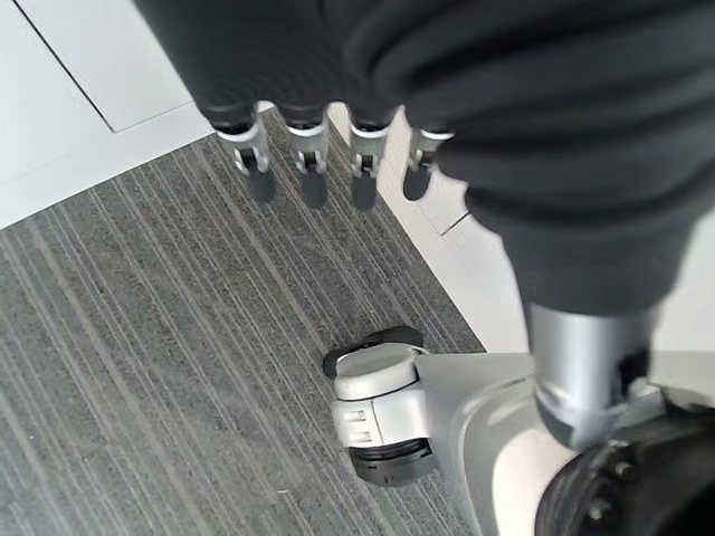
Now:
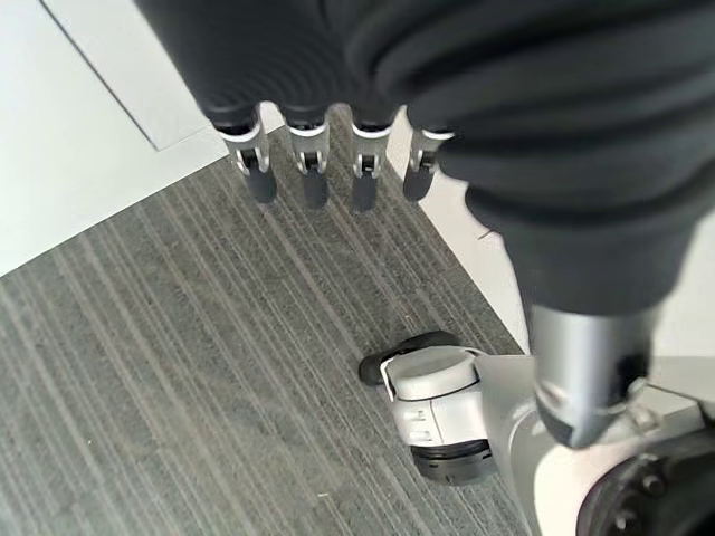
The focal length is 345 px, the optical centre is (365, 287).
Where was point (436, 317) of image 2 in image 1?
[401, 312]
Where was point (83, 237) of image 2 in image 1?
[31, 221]
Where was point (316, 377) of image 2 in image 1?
[279, 371]
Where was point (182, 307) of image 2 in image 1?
[138, 297]
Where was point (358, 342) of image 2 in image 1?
[322, 336]
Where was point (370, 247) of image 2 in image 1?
[336, 241]
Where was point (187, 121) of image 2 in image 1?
[147, 103]
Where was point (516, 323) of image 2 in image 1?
[477, 318]
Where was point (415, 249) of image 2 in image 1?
[381, 245]
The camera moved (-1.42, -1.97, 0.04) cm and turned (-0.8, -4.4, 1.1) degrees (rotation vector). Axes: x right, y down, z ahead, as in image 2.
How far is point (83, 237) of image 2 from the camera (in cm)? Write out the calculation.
In image 1: (31, 221)
Lens distortion: small
With the camera's turn undone = (31, 221) rotated by (0.8, 4.4, -1.1) degrees = (77, 226)
Shift in y = 226 - 237 = -11 px
Pixels from centre = 226 - 287 = -61 px
Depth = (focal length * move down - pixels from centre * move ahead) / shift = (345 * (-1.97) - (-61) * 0.04) / (-11) = (-679.65 - (-2.44)) / (-11) = -677.21 / (-11) = 61.6 cm
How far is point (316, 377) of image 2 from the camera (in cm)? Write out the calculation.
In image 1: (279, 371)
Lens distortion: small
With the camera's turn undone = (279, 371) rotated by (0.8, 4.4, -1.1) degrees = (308, 366)
Shift in y = 366 - 377 = -11 px
Pixels from centre = 366 - 287 = 79 px
Depth = (focal length * move down - pixels from centre * move ahead) / shift = (345 * (-1.97) - 79 * 0.04) / (-11) = (-679.65 - 3.16) / (-11) = -682.81 / (-11) = 62.1 cm
